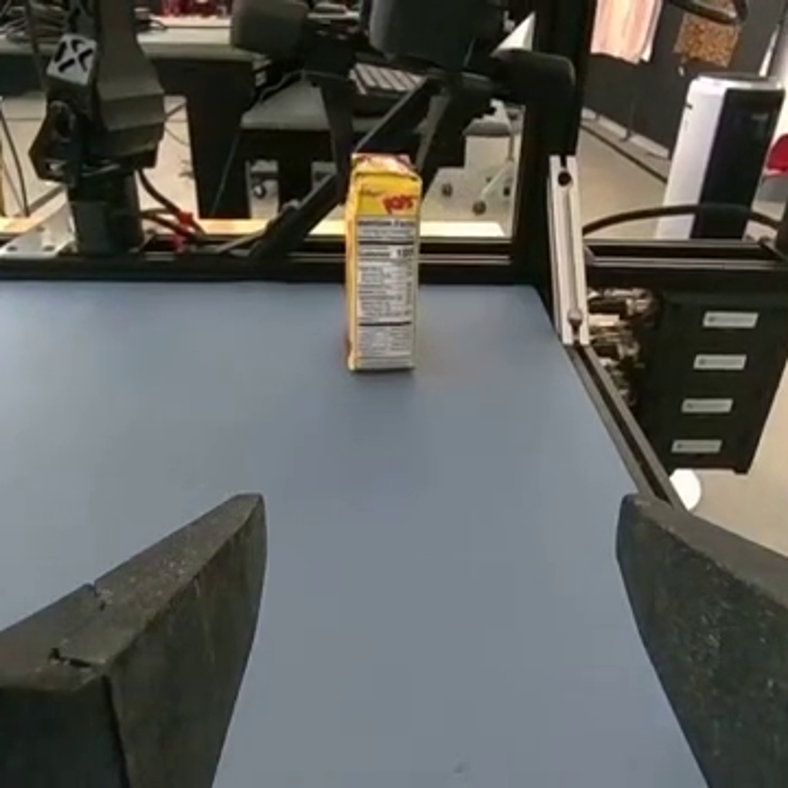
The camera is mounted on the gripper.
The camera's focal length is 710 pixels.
Relative to the camera, the yellow box sits at a depth of 398 mm.
The width of the yellow box is 41 mm.
The longest visible dimension of the yellow box is 127 mm.
